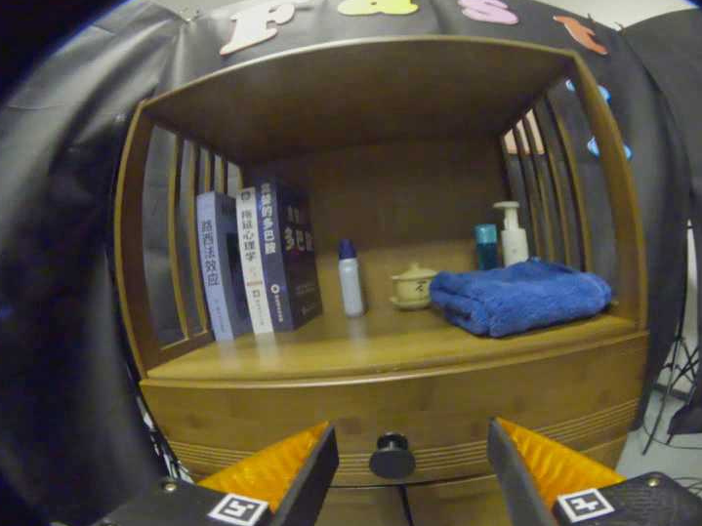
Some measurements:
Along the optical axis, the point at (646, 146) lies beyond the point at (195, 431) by 305 mm.
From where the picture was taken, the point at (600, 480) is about 52 mm away.
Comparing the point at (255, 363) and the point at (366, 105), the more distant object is the point at (366, 105).
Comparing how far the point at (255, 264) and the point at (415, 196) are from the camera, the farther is the point at (415, 196).
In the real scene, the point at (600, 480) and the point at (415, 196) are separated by 600 mm, point to point.
